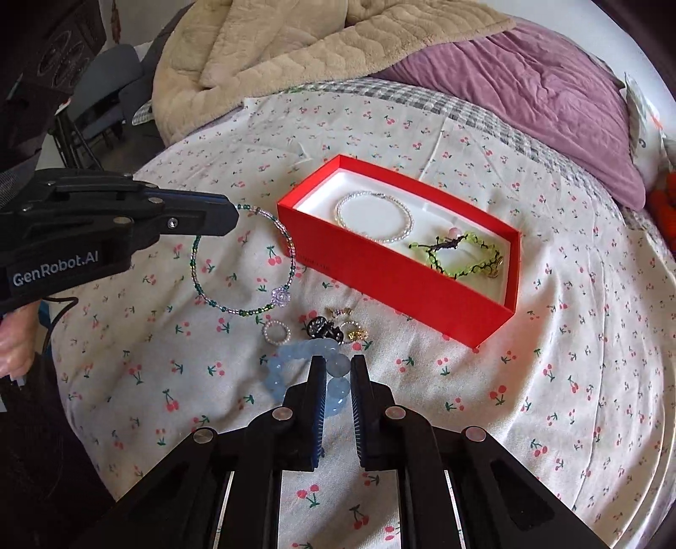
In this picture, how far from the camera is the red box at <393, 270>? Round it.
Its depth is about 0.17 m.
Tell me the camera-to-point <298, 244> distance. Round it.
About 0.20 m from the camera.
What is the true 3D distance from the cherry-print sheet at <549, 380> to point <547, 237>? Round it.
I get 0.16 m.
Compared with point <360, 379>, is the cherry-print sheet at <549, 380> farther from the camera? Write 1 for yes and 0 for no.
1
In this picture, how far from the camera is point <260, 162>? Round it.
Somewhere near 0.29 m.
